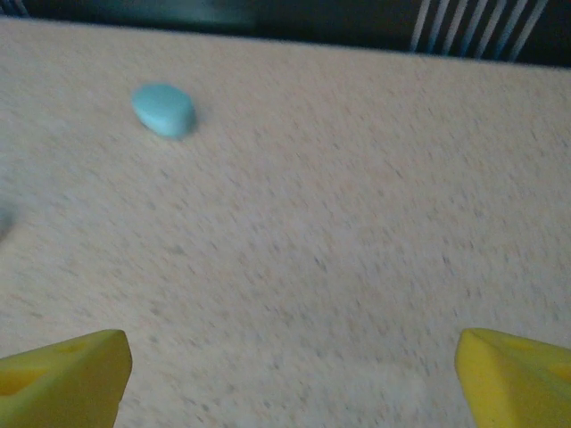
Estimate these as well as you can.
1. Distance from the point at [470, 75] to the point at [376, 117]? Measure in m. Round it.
0.13 meters.
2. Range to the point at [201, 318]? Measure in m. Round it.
0.21 meters.
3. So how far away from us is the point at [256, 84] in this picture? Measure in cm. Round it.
35 centimeters.
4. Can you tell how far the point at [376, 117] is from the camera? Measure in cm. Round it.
32 centimeters.
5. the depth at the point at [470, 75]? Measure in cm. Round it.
36 centimeters.
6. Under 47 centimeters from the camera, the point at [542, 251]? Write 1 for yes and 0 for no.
1
